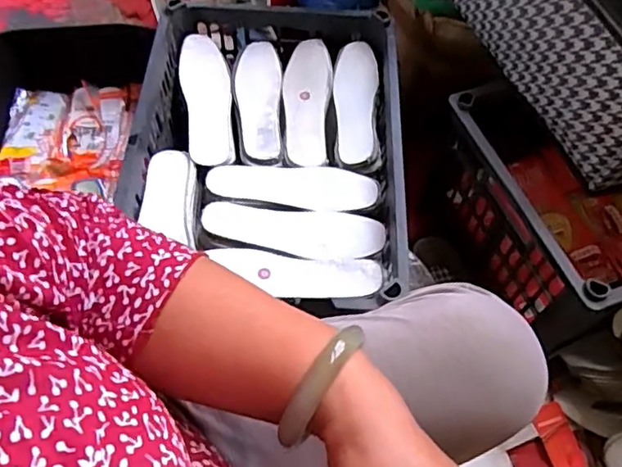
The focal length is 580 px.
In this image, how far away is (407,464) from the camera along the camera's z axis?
0.271 m

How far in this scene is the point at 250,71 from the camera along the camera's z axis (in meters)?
0.864

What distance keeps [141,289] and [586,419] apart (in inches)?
28.18

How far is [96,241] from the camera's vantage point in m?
0.332

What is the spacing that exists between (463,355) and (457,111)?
44.0cm

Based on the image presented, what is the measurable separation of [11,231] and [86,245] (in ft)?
0.188

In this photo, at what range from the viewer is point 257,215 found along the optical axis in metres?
0.748

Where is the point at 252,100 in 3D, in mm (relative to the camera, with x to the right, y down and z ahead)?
(-85, -193, 837)

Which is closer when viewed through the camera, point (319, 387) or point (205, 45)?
point (319, 387)

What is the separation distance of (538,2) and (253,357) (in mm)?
583

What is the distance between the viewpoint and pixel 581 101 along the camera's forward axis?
674 mm

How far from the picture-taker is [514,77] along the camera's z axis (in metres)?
0.776

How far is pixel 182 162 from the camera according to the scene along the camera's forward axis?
77.9 centimetres

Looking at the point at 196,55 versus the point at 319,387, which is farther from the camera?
the point at 196,55

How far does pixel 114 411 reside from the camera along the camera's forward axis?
25.0 centimetres

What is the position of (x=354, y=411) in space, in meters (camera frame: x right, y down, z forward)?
(0.022, 0.087, 0.283)

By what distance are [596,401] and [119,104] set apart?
0.928m

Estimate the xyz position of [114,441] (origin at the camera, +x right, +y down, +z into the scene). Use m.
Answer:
(-0.081, 0.086, 0.239)

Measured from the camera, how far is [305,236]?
0.730 metres

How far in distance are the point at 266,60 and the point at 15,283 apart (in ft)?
2.257

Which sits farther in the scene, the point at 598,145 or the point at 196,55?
the point at 196,55

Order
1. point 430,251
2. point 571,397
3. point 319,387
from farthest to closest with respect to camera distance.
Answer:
point 430,251 → point 571,397 → point 319,387

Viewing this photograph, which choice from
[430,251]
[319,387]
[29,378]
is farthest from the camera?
[430,251]
